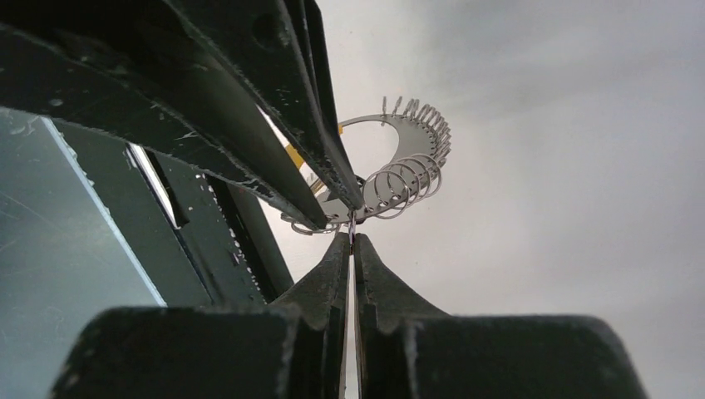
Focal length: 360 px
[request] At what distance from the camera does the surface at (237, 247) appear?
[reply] 38.4 cm
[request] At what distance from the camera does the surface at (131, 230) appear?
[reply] 37.9 cm
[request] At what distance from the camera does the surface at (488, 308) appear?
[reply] 40.5 cm
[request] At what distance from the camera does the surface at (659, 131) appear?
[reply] 31.6 cm
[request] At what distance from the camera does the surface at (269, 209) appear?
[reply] 36.6 cm
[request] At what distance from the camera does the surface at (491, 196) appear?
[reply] 35.0 cm
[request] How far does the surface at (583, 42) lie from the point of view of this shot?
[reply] 29.1 cm
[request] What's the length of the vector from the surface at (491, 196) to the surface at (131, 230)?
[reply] 37.6 cm
